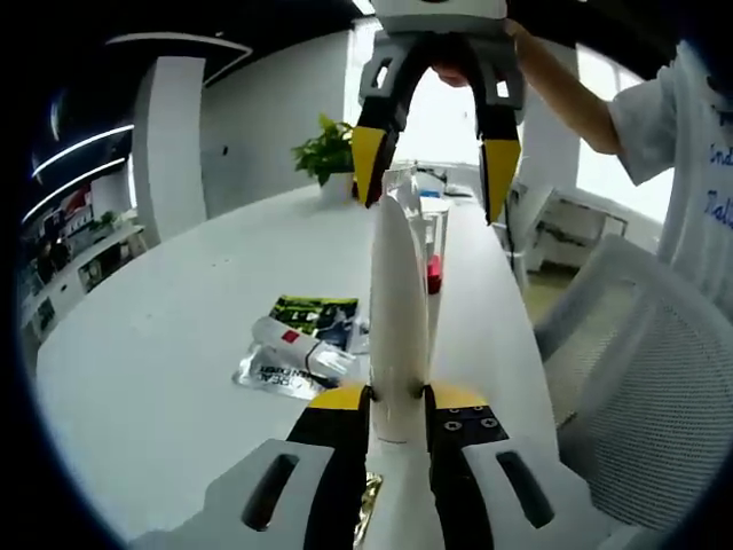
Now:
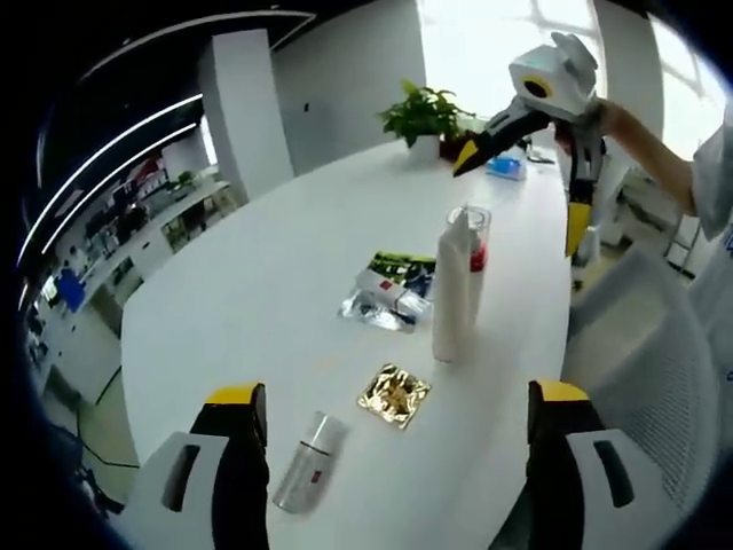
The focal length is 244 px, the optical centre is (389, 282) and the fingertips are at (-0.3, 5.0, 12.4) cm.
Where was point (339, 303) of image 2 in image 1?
[235, 364]
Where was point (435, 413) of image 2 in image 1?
[398, 517]
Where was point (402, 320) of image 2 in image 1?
[319, 384]
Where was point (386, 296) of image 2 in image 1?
[292, 351]
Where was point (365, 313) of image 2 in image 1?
[268, 378]
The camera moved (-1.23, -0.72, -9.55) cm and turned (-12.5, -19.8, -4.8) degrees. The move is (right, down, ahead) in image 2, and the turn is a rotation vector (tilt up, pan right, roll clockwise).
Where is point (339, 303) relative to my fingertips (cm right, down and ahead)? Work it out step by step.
Match in image 1: (235, 364)
Lens distortion: too large to triangulate
Depth by eye: about 37.6 cm
Right of the camera = (x - centre x) * depth / focal length = (339 - 389) * 37.6 / 244 = -7.7 cm
Down from the camera = (y - centre y) * depth / focal length = (303 - 282) * 37.6 / 244 = 3.2 cm
From the fingertips = (right, down, depth) - fingertips = (-7.7, 3.2, 37.6) - (-0.3, 5.0, 12.4) = (-7.4, -1.8, 25.2) cm
If I closed now, would that point be between the fingertips? no
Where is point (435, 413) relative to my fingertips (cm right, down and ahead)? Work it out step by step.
Match in image 1: (398, 517)
Lens distortion: too large to triangulate
Depth by eye: about 23.1 cm
Right of the camera: about 5.0 cm
Down from the camera: about 14.0 cm
From the fingertips = (right, down, depth) - fingertips = (5.0, 14.0, 23.1) - (-0.3, 5.0, 12.4) = (5.3, 9.0, 10.7) cm
If I closed now, would that point be between the fingertips? no
